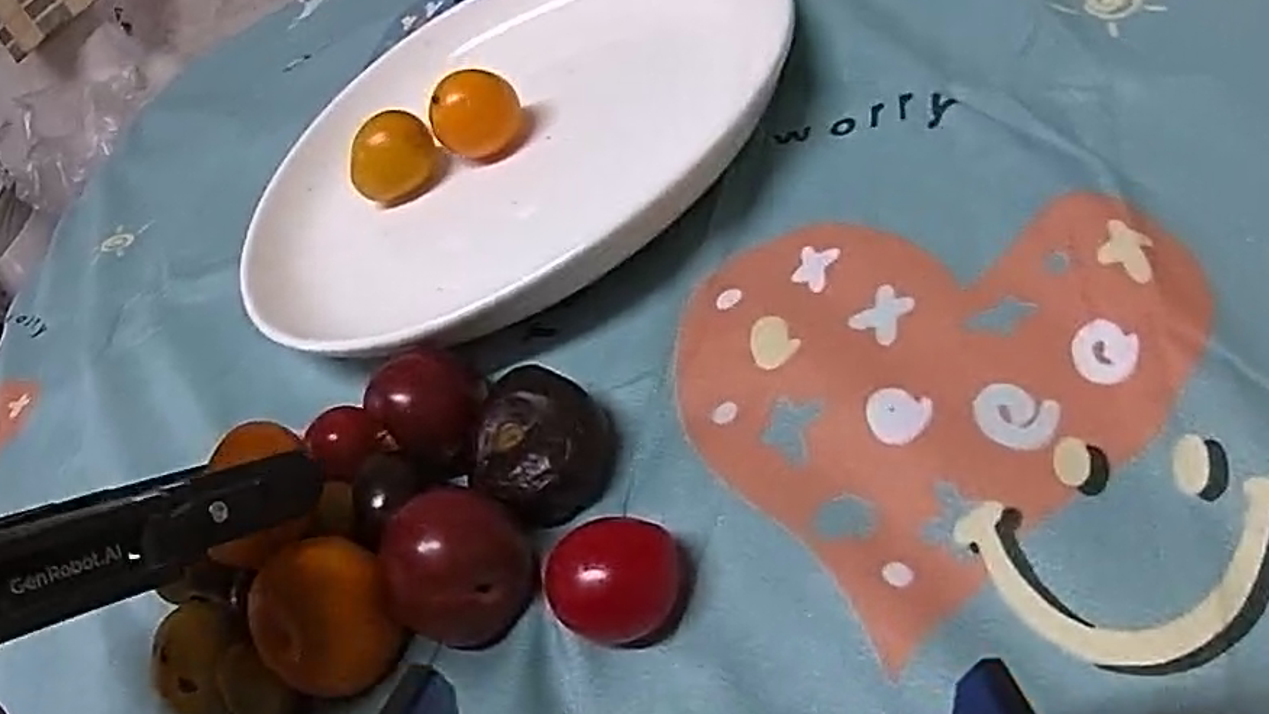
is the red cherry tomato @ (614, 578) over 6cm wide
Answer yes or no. no
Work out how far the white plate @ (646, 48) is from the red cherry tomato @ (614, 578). 25.4cm
